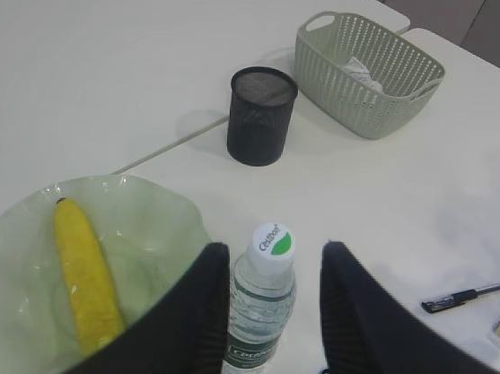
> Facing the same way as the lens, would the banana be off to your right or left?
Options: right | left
left
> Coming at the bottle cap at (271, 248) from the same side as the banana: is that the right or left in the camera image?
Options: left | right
left
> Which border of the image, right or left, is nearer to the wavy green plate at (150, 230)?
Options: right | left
left
